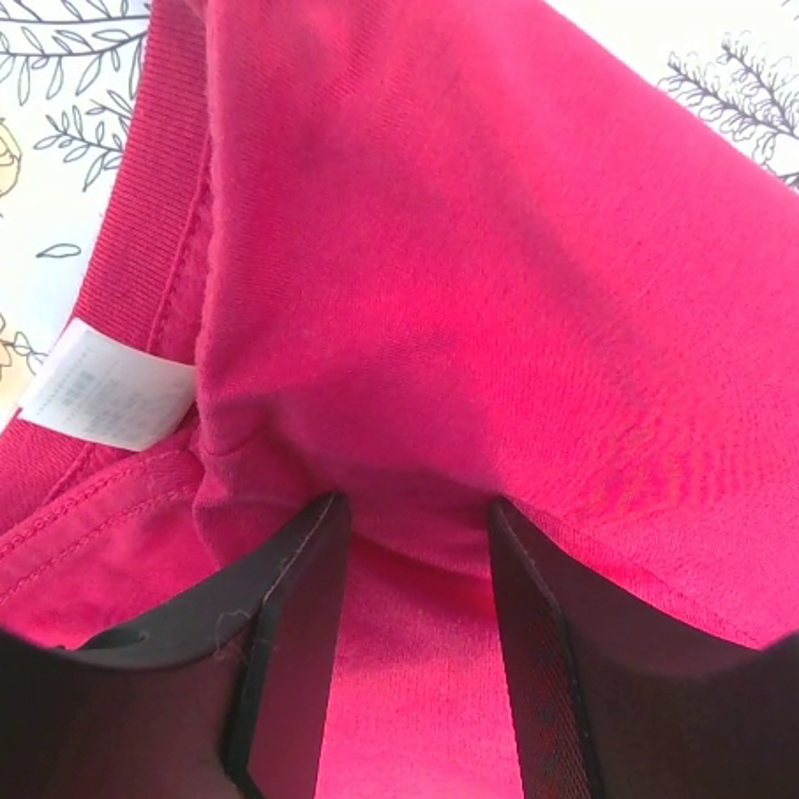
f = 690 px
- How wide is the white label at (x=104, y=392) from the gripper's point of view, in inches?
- approx. 1.1 in
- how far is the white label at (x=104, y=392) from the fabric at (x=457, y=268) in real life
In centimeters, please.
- approx. 7.5 cm
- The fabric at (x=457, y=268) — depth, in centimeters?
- approx. 12.7 cm
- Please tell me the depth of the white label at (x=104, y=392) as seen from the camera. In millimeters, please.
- approx. 140 mm
